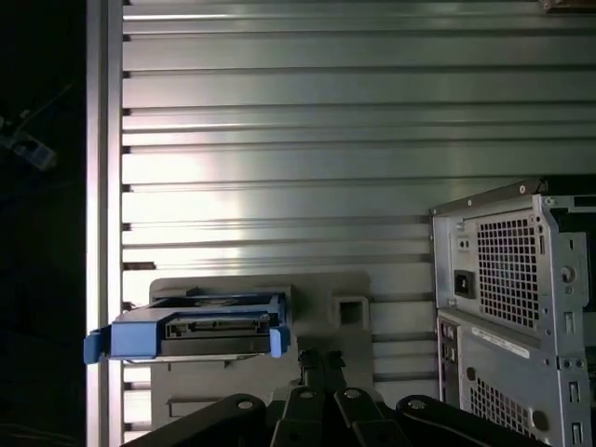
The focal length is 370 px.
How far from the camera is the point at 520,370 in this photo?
0.235 meters

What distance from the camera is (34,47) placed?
1.196 m

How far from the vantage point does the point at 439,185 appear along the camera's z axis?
0.380 metres

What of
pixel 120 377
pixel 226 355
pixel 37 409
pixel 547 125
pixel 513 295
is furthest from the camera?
pixel 37 409

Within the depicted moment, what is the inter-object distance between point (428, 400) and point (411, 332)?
27.6 cm

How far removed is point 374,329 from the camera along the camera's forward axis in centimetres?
37.0

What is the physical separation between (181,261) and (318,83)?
0.231 meters

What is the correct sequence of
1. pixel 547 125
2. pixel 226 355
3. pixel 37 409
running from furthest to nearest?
1. pixel 37 409
2. pixel 547 125
3. pixel 226 355

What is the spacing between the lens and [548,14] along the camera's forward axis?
1.285 feet

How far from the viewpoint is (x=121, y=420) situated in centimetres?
36.1

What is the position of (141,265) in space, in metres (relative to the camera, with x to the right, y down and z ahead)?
(-0.159, 0.038, 0.371)

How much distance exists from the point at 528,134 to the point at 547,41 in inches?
4.10

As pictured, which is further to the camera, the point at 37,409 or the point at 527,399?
the point at 37,409

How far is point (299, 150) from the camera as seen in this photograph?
0.379m

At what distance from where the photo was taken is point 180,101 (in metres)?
0.379

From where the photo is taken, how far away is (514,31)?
1.279 feet

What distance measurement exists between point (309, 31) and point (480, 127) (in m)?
0.206

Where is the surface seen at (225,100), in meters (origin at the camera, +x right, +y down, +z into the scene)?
(-0.075, -0.132, 0.380)

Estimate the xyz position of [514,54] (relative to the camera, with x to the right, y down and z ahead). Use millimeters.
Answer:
(231, -185, 389)

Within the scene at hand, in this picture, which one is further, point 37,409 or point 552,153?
point 37,409

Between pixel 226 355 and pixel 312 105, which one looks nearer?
pixel 226 355

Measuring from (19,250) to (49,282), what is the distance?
0.141m

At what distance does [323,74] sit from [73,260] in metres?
1.109
